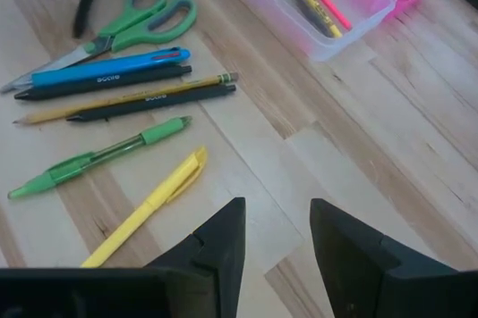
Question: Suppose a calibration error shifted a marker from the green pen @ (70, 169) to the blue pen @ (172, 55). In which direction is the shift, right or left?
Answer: Right.

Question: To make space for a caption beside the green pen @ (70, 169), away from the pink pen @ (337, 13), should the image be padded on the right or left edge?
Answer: Left.

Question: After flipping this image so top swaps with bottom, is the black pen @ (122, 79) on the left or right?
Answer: Left.

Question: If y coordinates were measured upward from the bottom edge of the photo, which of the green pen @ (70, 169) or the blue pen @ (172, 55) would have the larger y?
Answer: The blue pen.

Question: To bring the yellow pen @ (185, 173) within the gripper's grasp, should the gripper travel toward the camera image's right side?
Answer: No.

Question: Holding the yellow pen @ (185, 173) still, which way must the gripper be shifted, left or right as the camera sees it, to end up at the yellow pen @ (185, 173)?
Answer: Left.

